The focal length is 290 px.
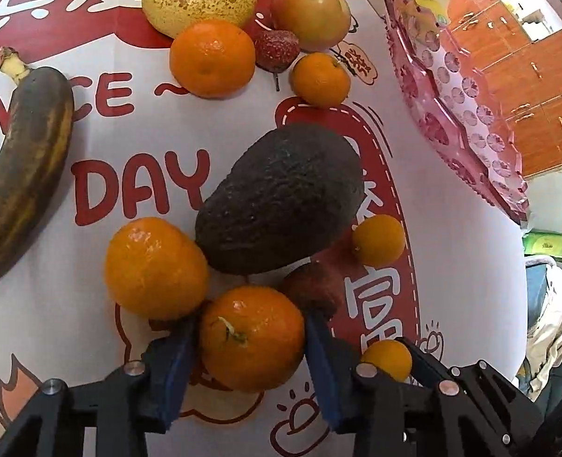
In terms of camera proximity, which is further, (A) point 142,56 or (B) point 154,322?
(A) point 142,56

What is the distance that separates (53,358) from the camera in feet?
0.283

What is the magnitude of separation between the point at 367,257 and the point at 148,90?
0.155 metres

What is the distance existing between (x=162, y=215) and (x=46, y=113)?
0.242ft

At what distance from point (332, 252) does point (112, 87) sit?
0.159m

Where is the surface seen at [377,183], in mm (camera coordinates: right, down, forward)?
(72, -34, 204)

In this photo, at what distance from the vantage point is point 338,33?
177 mm

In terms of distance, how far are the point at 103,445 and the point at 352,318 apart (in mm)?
152

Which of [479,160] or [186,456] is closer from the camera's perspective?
[186,456]

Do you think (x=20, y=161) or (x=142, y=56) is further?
(x=142, y=56)

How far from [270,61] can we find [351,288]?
15.3 cm

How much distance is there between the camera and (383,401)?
0.062 metres

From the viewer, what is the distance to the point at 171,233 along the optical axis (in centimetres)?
9.6

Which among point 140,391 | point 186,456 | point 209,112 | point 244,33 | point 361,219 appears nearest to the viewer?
point 140,391

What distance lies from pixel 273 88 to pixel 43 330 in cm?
19.2

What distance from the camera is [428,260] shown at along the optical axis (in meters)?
0.220

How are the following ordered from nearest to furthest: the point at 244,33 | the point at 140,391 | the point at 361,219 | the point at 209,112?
the point at 140,391 → the point at 244,33 → the point at 209,112 → the point at 361,219

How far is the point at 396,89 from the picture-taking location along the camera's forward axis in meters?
0.261

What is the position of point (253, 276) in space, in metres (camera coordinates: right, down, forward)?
(-0.013, 0.024, 0.141)

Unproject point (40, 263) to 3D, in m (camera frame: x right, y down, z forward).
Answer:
(-0.105, 0.014, 0.093)

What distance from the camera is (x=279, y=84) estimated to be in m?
0.179

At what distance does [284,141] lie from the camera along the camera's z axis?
10.9 centimetres

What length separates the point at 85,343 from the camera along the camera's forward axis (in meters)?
0.096
